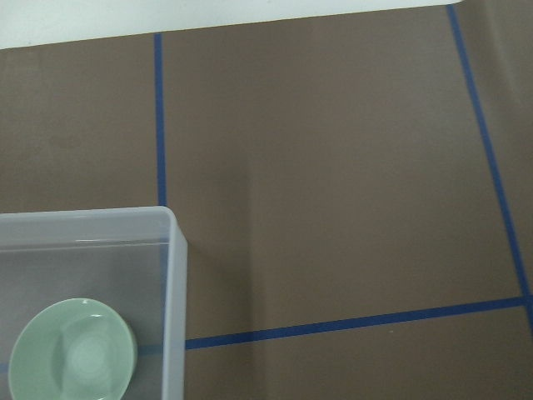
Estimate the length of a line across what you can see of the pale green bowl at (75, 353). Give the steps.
Physical size ≈ 12.0 cm
Opposite edges: (13, 349), (136, 349)
Size in the image = 136 - 13 = 123 px
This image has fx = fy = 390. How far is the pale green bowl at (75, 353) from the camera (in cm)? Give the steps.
Distance from the camera = focal length · physical size / size in the image = 390 · 12.0 / 123 = 38.0 cm
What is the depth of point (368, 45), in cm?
51.6
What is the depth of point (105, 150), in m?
0.478
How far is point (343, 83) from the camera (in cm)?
50.1
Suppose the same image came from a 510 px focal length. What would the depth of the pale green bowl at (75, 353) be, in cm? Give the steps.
Distance from the camera = focal length · physical size / size in the image = 510 · 12.0 / 123 = 49.8 cm
